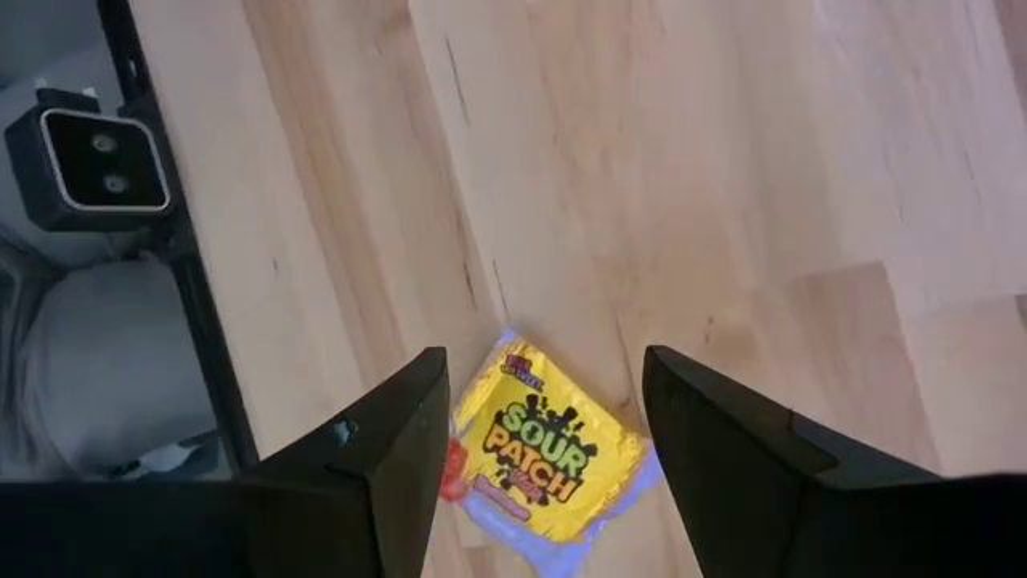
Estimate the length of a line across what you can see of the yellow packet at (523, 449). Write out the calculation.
Real size ≈ 7.1 cm
Opposite edges: (463, 398), (608, 520)
Size in pixels = sqrt((608 - 463)^2 + (520 - 398)^2) = 189 px
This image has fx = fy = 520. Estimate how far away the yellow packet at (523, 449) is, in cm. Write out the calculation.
Distance from the camera = focal length * real size / size in pixels = 520 * 7.1 / 189 = 19.5 cm
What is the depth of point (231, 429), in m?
0.26
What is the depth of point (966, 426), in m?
0.17
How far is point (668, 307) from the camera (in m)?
0.19
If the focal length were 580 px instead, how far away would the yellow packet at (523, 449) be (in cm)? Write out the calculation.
Distance from the camera = focal length * real size / size in pixels = 580 * 7.1 / 189 = 21.8 cm
